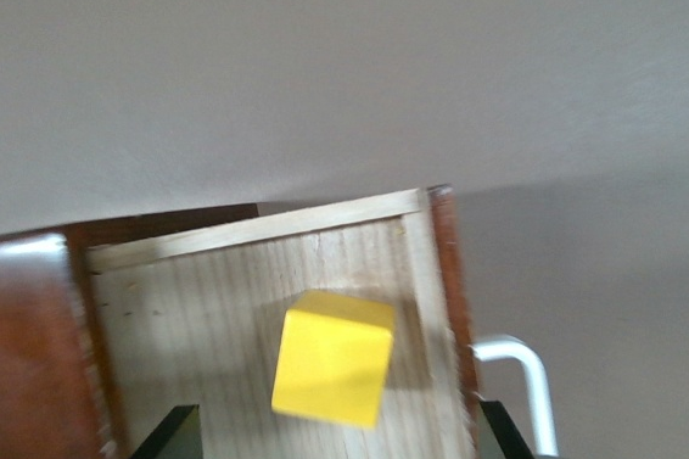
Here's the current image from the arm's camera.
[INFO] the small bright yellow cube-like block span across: 4.4 centimeters
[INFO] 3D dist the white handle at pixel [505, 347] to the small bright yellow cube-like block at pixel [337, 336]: 8.5 centimeters
